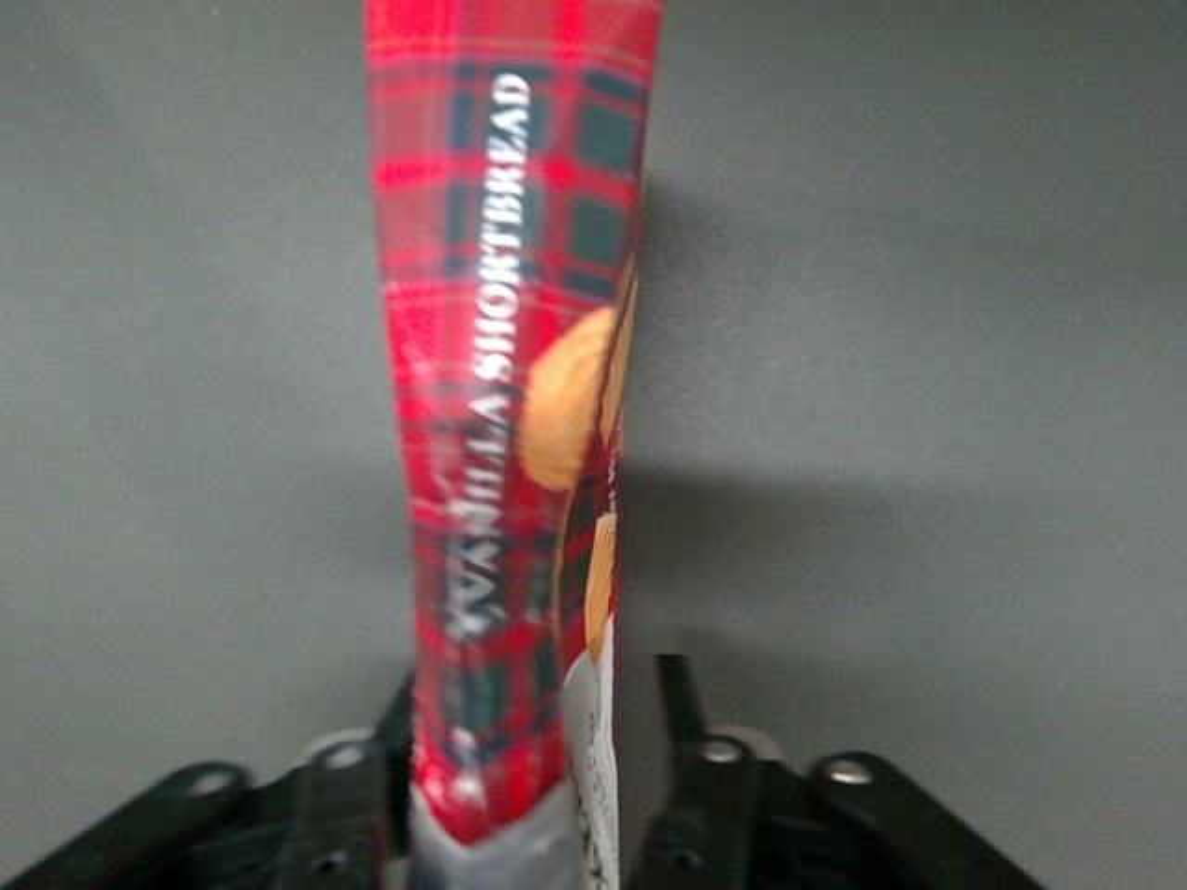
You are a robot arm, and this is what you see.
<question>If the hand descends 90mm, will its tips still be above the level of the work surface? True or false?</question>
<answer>False</answer>
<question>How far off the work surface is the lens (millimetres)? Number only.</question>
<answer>203</answer>
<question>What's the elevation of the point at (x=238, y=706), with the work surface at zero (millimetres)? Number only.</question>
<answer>0</answer>
